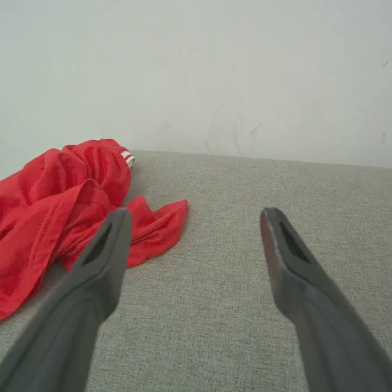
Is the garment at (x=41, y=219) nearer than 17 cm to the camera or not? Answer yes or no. No.
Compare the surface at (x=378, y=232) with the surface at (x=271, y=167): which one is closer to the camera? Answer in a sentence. The surface at (x=378, y=232) is closer to the camera.
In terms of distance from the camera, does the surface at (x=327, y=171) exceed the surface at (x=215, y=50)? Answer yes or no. No.
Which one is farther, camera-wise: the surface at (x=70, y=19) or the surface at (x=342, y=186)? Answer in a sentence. It's the surface at (x=70, y=19).
